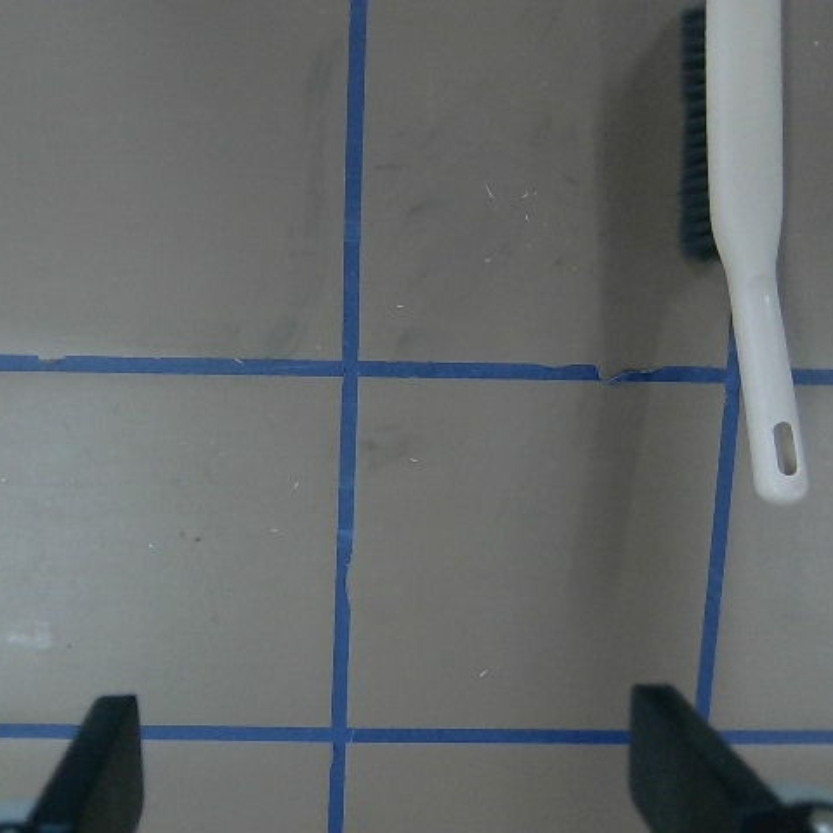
### Aligning with the brush handle at column 741, row 26. Lateral correction? Vertical correction, in mm? Roughly is fine. Answer in a sentence.
207 mm to the right and 235 mm up should do it.

### How far is it, along the gripper's heading, from the fingertips to the brush handle at column 741, row 26, in mm? Roughly is fine. Tell me briefly.
Something like 288 mm.

